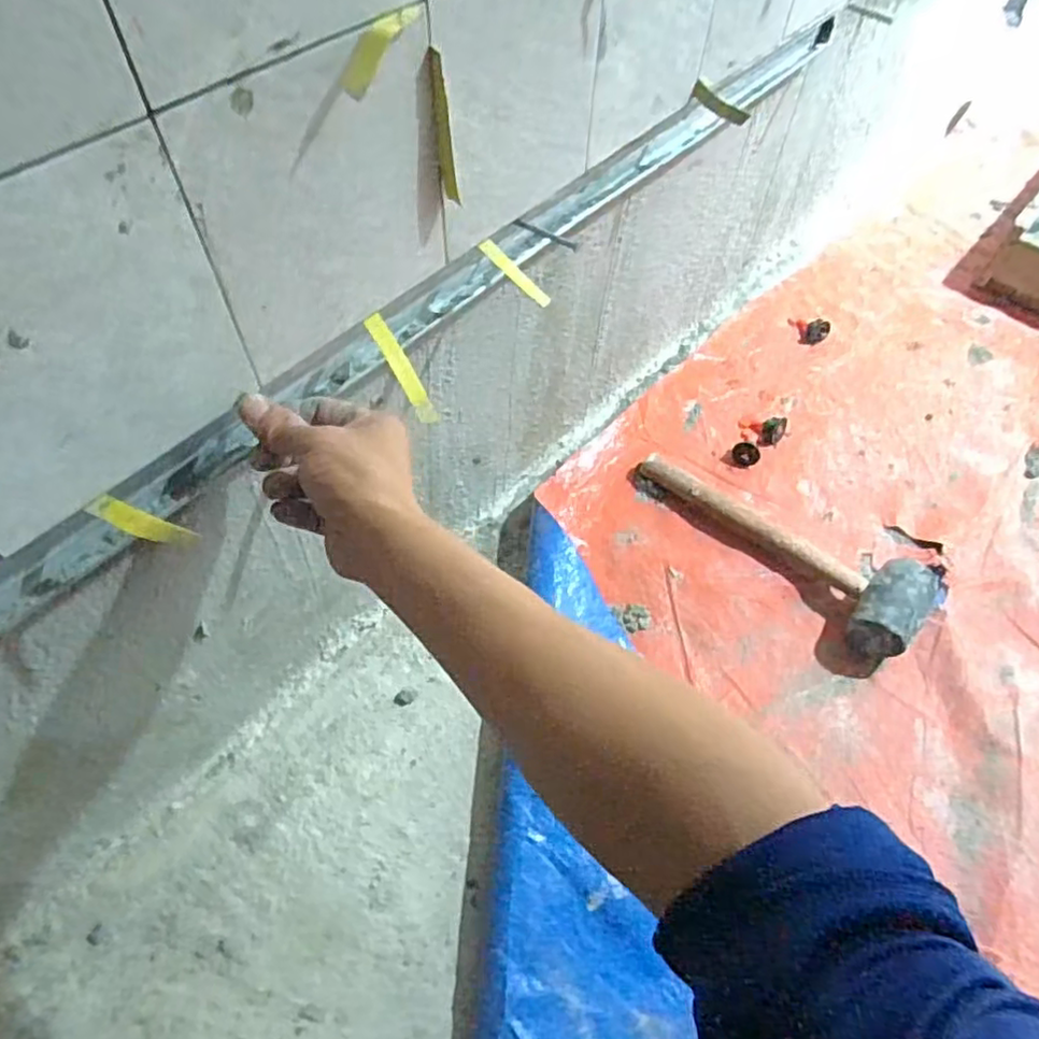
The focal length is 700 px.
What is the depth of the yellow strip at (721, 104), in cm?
58.6
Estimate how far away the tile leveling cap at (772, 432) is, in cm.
87.1
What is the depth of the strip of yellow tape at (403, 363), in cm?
43.4
